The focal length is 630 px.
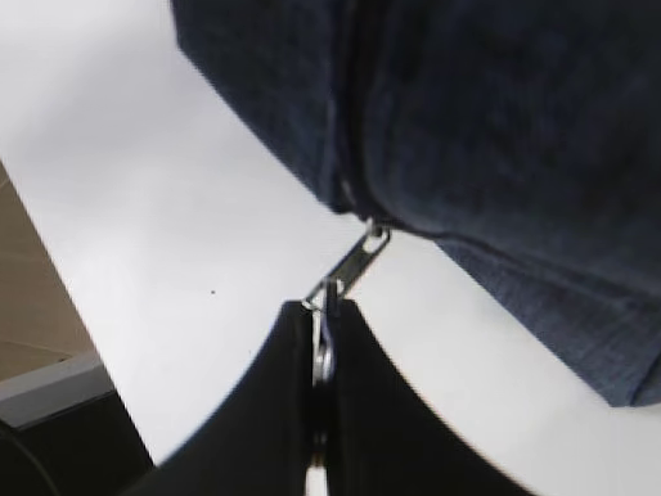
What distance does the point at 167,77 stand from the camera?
264 millimetres

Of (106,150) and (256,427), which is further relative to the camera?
(106,150)

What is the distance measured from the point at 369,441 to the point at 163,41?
236 millimetres

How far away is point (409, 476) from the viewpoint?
0.068 meters

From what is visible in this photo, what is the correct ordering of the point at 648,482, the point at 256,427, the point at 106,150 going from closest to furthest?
1. the point at 256,427
2. the point at 648,482
3. the point at 106,150

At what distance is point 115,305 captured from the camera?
248 mm

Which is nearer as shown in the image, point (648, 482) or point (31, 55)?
point (648, 482)

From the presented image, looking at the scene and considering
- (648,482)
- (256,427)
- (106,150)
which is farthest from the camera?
(106,150)

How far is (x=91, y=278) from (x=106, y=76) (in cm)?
8.9

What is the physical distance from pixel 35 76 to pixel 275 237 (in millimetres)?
143

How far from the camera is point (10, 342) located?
1.071 meters

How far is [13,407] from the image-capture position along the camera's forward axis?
60.8 centimetres

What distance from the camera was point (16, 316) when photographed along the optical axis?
3.524ft

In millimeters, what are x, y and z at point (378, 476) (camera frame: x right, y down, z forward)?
(5, 24, 68)

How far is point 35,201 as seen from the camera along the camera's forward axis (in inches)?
10.52

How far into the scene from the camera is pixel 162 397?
23.3 centimetres

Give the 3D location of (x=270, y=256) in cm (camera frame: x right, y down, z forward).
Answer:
(-2.2, 0.3, 23.4)

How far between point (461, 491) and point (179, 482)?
29mm

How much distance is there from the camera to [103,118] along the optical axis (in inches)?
10.57

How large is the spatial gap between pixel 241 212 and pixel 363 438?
174 millimetres

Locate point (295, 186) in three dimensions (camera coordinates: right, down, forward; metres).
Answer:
(-0.013, -0.023, 0.237)

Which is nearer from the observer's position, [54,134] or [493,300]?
[493,300]
